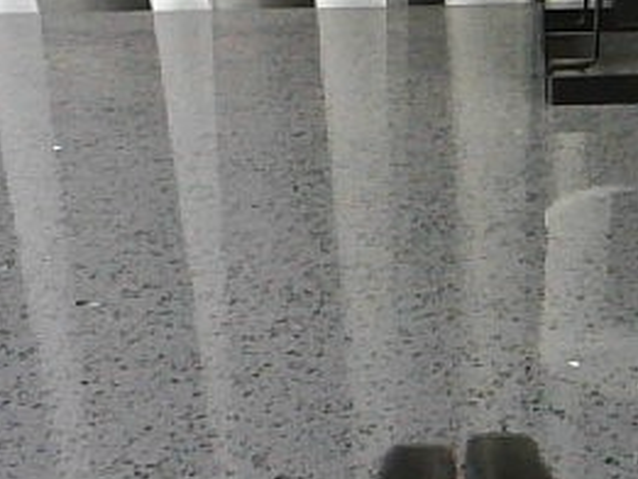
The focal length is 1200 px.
Let me know the depth of point (524, 370). Measure in centimeters.
34.7 centimeters

point (169, 296) vs point (448, 424), which is further away
point (169, 296)

what depth is point (25, 160) at
Measure in centimeters.
55.4 centimeters

Pick the farther one: point (387, 348) or point (138, 13).
point (138, 13)

What's the camera's distance to point (411, 416) in centimeters?
33.3 centimeters

How far do you reckon point (448, 424) is from point (411, 416) in centimeters?
1.1 centimeters

